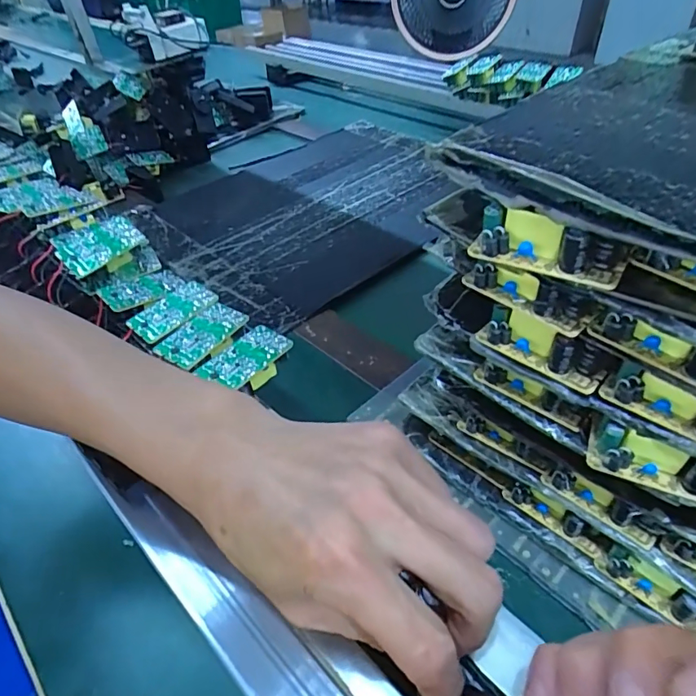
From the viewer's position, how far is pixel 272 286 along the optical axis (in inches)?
20.43

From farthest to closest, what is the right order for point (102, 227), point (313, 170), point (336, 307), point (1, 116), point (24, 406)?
1. point (1, 116)
2. point (313, 170)
3. point (336, 307)
4. point (102, 227)
5. point (24, 406)

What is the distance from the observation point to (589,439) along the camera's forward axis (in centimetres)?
24.5

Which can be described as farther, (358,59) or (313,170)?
(358,59)

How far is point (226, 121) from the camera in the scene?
0.888 m

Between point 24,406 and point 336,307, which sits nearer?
point 24,406

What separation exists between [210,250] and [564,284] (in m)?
0.467

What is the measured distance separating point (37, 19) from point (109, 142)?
70.22 inches

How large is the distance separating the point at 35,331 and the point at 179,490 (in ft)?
0.414

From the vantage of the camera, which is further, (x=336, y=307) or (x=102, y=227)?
(x=336, y=307)

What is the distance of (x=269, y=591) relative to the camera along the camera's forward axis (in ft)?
0.627

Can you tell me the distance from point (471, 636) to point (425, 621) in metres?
0.035

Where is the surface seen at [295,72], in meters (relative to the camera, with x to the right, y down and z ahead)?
(-0.114, -0.596, 1.041)

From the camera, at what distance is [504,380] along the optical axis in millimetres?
273

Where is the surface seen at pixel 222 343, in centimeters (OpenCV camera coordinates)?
(-9.1, -0.3, 34.6)

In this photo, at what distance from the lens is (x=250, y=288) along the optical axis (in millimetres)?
521

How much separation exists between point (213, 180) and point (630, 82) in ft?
2.006

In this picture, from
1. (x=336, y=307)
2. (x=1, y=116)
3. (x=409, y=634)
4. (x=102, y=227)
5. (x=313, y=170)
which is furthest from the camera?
(x=1, y=116)

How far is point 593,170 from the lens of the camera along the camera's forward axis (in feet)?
0.672

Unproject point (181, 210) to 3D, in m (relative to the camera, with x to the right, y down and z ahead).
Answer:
(-0.229, -0.189, 0.661)

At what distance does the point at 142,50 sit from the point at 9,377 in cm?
140.1

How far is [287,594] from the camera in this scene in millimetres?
188

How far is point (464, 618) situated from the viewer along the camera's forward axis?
7.22 inches
